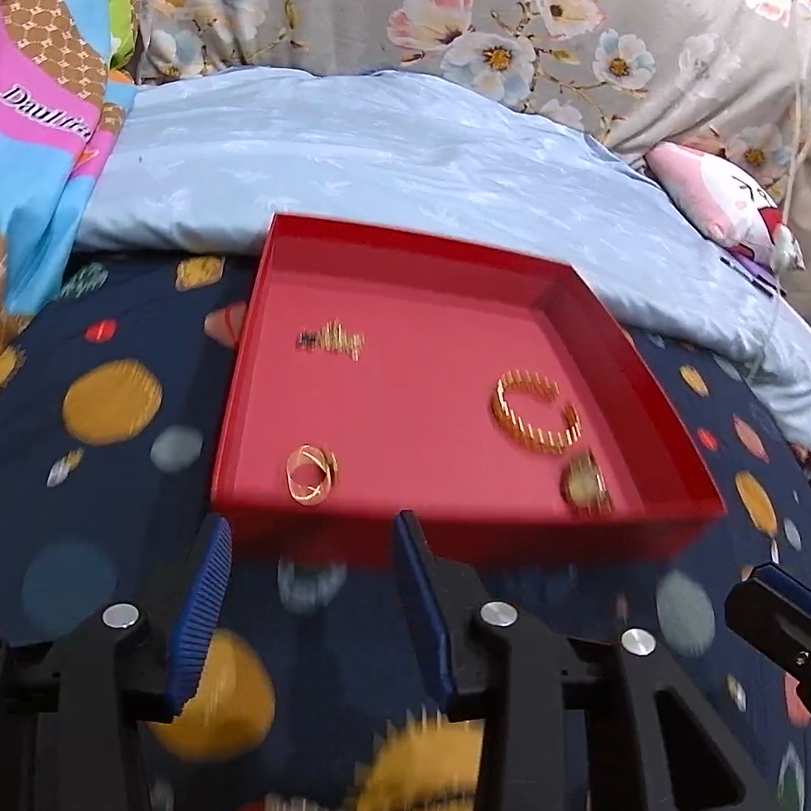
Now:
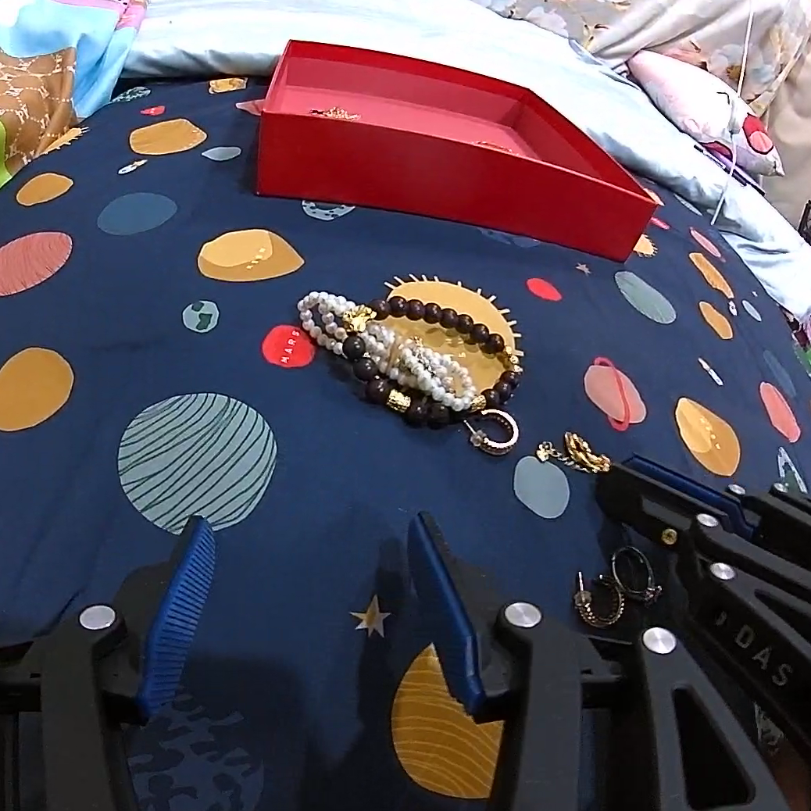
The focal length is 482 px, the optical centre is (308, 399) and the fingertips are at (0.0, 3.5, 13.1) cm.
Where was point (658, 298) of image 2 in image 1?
[699, 608]
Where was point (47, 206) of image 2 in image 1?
out of view
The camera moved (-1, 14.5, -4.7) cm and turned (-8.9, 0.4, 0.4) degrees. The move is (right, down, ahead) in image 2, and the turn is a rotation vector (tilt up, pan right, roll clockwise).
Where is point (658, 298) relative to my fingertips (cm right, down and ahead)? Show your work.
In image 1: (699, 608)
Lens distortion: too large to triangulate
Depth: about 24.3 cm
Right of the camera: about 22.3 cm
Down from the camera: about -6.4 cm
Offset = (right, down, depth) - fingertips = (22.3, -6.4, 24.3) - (0.0, 3.5, 13.1) = (22.3, -9.9, 11.2) cm
If I closed now, would that point be between the fingertips? no
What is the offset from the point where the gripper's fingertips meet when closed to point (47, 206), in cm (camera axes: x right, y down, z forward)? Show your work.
In image 1: out of view, so can't triangulate
Depth: about 22.4 cm
Right of the camera: about -14.5 cm
Down from the camera: about -10.7 cm
Offset = (right, down, depth) - fingertips = (-14.5, -10.7, 22.4) - (0.0, 3.5, 13.1) = (-14.5, -14.2, 9.3) cm
If I closed now, would that point be between the fingertips? no
